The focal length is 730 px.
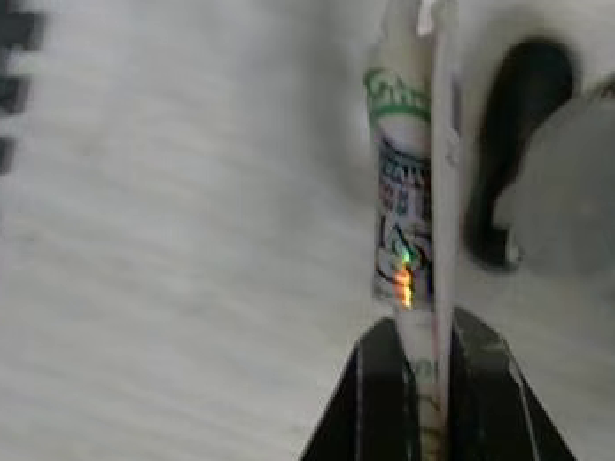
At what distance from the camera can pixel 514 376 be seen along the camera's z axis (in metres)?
0.08

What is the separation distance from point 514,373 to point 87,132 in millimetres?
542

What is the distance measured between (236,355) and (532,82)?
323 millimetres

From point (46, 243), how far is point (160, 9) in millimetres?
209

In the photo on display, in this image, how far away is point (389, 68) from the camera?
117 millimetres

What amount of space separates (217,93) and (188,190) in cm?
8.0

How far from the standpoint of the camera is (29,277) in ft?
2.01

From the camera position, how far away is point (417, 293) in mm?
96

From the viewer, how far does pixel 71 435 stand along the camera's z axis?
644 mm

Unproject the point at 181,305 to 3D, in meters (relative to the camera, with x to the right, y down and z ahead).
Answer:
(-0.103, 0.062, 0.608)

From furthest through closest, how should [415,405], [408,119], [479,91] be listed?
1. [479,91]
2. [408,119]
3. [415,405]

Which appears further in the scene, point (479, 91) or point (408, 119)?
point (479, 91)

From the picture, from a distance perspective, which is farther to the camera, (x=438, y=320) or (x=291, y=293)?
(x=291, y=293)

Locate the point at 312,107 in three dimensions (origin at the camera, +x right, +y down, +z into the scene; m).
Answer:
(0.005, -0.094, 0.554)

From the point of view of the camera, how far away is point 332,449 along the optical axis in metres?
0.08

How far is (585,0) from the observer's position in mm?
527

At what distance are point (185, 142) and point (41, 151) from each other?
4.43 inches

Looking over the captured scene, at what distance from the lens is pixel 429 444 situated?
0.08m

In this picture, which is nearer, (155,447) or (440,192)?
(440,192)

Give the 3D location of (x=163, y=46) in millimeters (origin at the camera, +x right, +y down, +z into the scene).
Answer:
(-107, -138, 559)

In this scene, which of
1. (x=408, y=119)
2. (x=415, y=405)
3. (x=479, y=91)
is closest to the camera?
(x=415, y=405)

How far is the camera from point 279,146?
566 mm

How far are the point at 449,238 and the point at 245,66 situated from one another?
0.48 m
